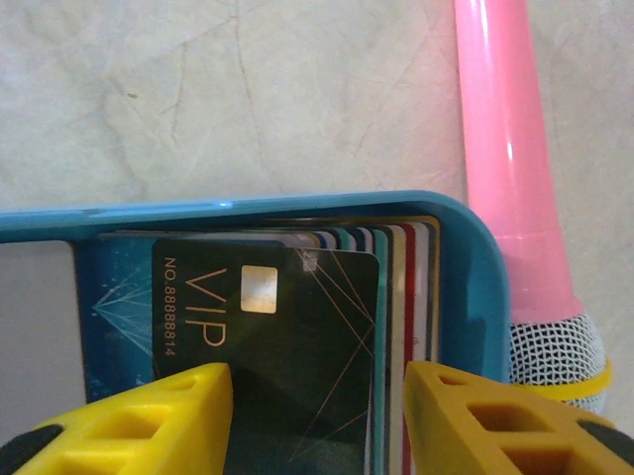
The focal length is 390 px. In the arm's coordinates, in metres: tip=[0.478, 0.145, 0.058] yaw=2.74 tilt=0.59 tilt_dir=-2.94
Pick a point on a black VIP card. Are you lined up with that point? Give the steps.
Black VIP card: at (287, 327)
Spot straight below the gripper: (318, 385)
Gap right in the picture ≈ -0.006 m
Gap up in the picture ≈ 0.014 m
Picture right, in the arm's axes = (cos(yaw), sin(yaw)) = (cos(2.74), sin(2.74)) = (-0.920, 0.391)
Picture up, in the arm's axes = (-sin(yaw), cos(yaw)) = (-0.391, -0.920)
Move = gap right × picture right + gap up × picture up = -0.006 × (-0.920, 0.391) + 0.014 × (-0.391, -0.920) = (0.000, -0.015) m
Goal = tip + move = (0.478, 0.145) + (0.000, -0.015) = (0.478, 0.130) m
Length of the move = √(0.000² + (-0.015)²) = 0.015 m
Lined up (within 0.02 m)? 0.015 < 0.02, so yes
